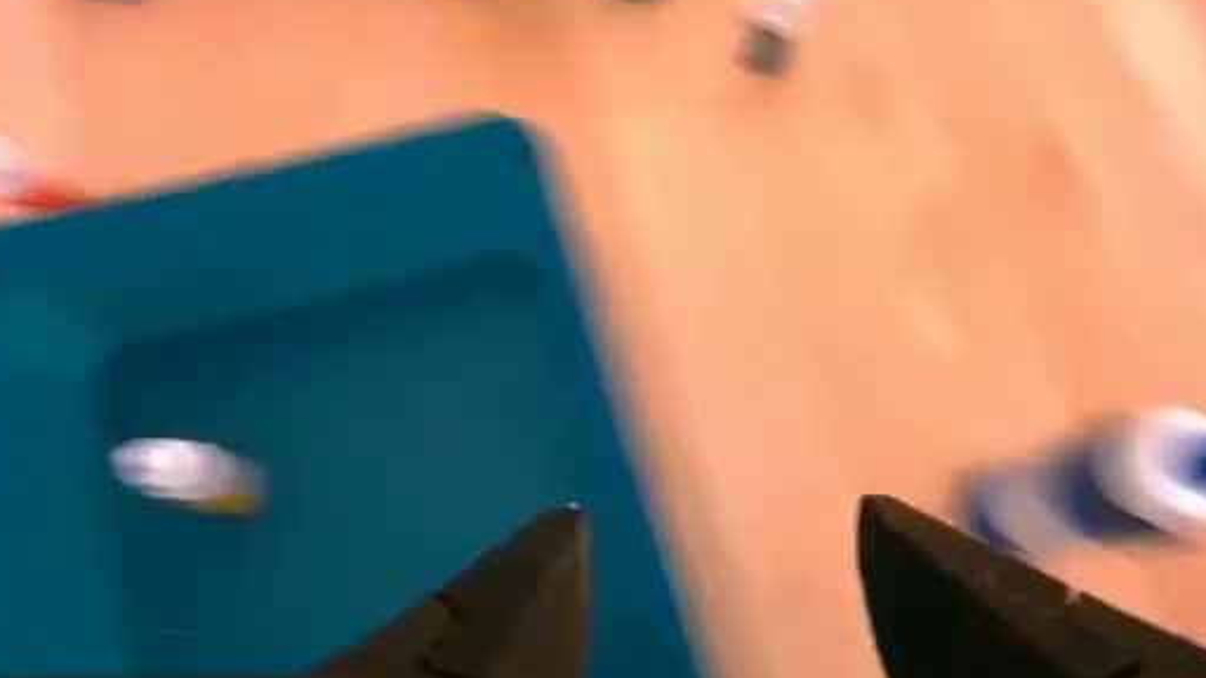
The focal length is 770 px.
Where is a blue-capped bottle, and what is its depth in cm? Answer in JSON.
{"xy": [1160, 481], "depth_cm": 18.6}
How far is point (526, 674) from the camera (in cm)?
6.8
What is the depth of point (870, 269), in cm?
30.4
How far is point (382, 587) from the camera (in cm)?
25.6
